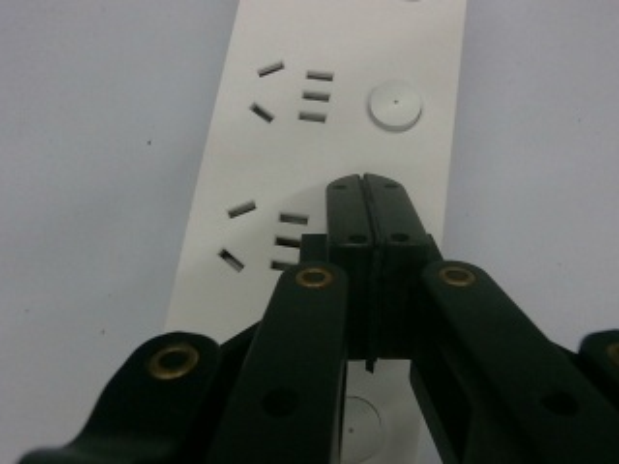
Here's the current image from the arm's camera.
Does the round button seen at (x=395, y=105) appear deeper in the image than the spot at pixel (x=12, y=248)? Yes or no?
no
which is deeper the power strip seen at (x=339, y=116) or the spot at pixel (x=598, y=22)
the spot at pixel (x=598, y=22)
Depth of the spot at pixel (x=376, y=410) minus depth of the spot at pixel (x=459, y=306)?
0.029 m
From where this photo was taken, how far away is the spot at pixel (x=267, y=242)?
0.110 m
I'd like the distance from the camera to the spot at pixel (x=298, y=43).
0.121 m
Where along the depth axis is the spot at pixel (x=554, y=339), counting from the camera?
0.128 m
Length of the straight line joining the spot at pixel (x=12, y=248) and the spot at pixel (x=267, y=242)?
0.102 m
